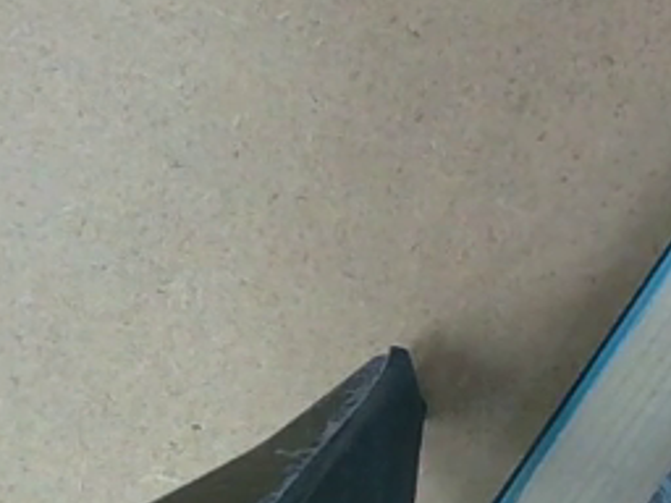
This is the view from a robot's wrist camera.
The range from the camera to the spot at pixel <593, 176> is 0.15 m.
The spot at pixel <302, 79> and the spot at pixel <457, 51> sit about 0.02 m from each other.
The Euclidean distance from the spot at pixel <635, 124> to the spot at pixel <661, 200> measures 0.01 m.
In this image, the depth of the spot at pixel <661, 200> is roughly 0.15 m.
